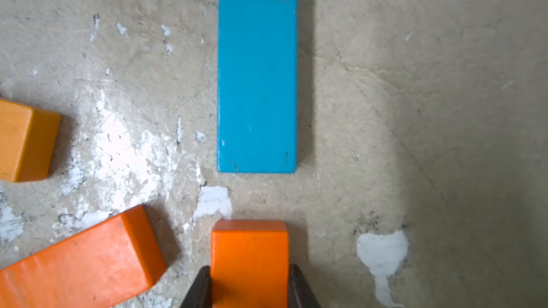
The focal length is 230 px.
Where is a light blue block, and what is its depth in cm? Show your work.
Position in the image: (257, 114)
Edge pixels: (218, 55), (296, 56)
Span in pixels = sqrt((296 - 218)^2 + (56 - 55)^2) = 78 px
Actual span ≈ 2.8 cm
Distance = focal length * actual span / span in pixels = 230 * 2.8 / 78 = 8.3 cm
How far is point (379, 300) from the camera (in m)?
0.096
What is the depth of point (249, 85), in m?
0.085
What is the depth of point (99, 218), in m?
0.102
